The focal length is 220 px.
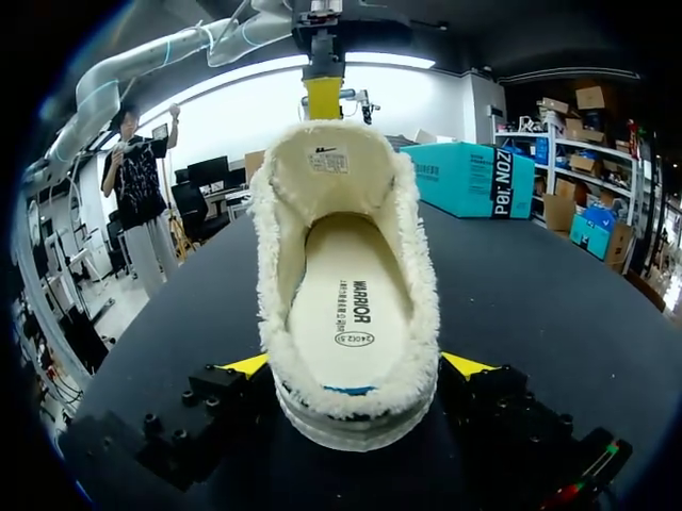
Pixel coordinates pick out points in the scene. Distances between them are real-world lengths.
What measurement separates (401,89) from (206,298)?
3630 millimetres

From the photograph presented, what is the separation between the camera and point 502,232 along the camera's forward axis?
0.321 m

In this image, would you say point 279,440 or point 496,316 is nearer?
point 279,440

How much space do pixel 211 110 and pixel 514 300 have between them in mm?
3811

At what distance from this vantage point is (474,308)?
15.6 cm

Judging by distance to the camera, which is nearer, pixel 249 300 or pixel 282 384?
pixel 282 384

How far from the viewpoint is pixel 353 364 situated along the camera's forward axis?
0.245 feet

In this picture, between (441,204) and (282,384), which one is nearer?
(282,384)

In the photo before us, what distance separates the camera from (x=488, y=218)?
1.291 ft

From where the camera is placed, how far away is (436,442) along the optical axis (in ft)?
0.239

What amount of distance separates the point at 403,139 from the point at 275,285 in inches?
129.07

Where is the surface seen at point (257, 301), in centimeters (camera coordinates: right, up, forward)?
(-8.4, -2.6, 17.8)

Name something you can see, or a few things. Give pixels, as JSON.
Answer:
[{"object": "pale insole", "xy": [346, 309]}]

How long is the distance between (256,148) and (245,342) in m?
3.264

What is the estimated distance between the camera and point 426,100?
8.351 feet

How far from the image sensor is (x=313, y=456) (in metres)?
0.071

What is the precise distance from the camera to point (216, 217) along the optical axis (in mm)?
2115

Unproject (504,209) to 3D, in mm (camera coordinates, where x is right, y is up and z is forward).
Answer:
(315, 132, 385)
